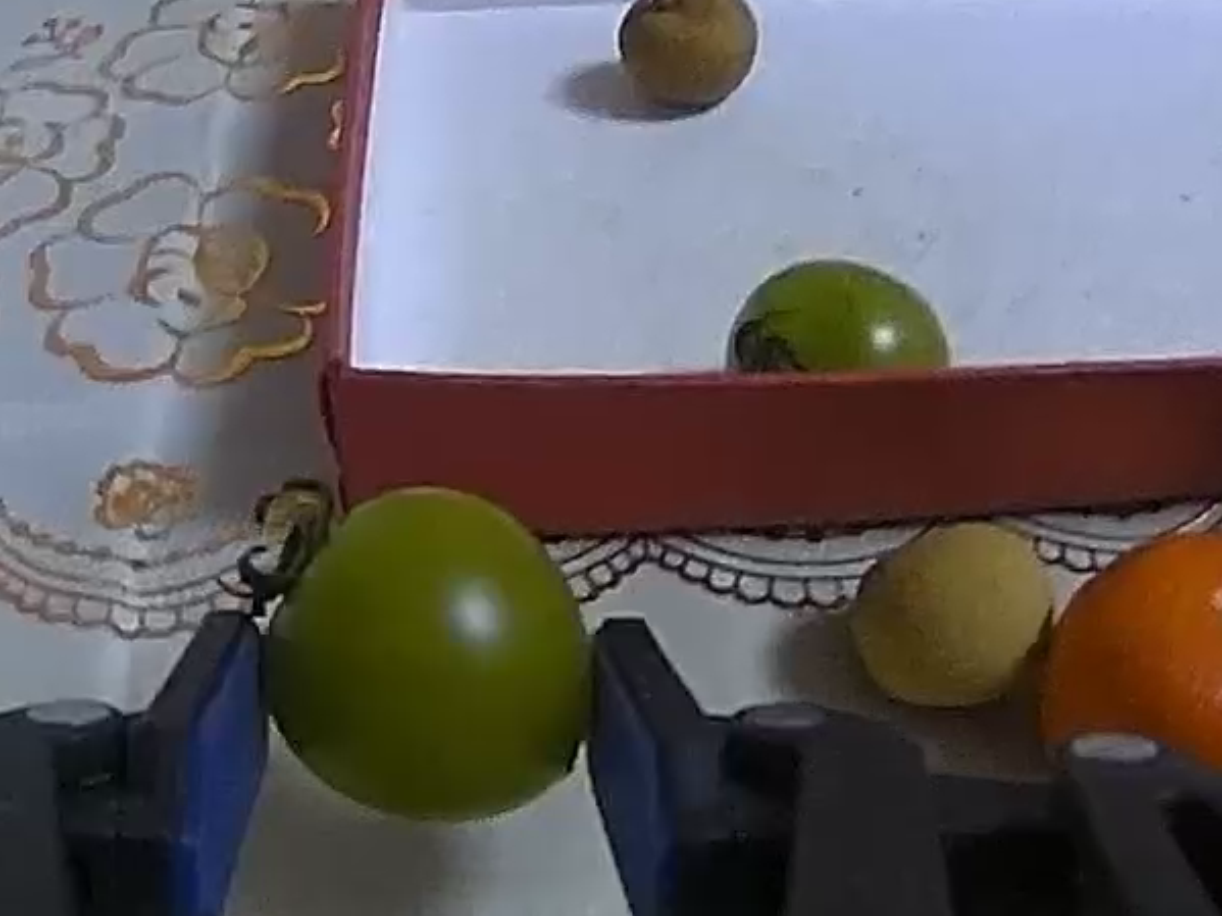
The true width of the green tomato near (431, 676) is 1.2 inches.
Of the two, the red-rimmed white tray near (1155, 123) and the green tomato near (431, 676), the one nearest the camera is the green tomato.
